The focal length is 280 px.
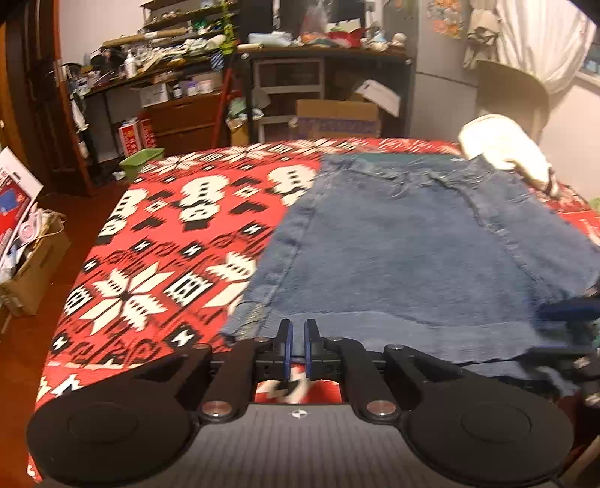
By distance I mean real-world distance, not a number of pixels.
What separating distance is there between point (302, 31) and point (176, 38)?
805 mm

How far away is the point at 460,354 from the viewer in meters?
0.165

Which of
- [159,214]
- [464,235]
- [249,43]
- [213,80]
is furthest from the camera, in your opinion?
[213,80]

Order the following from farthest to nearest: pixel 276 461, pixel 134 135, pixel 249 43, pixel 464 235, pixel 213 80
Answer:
pixel 134 135 → pixel 213 80 → pixel 249 43 → pixel 464 235 → pixel 276 461

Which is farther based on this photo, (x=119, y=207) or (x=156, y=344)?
(x=119, y=207)

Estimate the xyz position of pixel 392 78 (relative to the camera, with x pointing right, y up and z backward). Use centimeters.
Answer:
(57.8, 115.7, -141.9)

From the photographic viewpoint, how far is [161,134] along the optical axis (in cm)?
147.4

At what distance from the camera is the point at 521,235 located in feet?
0.875

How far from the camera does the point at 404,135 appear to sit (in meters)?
1.523

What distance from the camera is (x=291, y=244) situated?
253 mm

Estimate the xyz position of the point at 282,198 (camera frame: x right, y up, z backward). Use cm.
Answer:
(-2.3, 8.0, -34.8)

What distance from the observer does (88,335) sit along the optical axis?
0.189 metres

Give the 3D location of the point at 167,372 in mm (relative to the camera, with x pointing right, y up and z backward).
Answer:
(-43, -36, -79)

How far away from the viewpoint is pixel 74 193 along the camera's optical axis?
60.24 inches

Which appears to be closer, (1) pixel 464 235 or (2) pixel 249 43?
(1) pixel 464 235

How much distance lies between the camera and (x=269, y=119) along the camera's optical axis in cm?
165.7

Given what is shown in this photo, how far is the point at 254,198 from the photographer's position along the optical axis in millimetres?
349

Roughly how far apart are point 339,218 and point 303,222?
3.7cm

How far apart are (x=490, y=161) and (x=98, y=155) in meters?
2.563

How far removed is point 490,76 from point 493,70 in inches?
1.52

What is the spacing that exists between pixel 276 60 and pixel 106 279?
5.756 ft
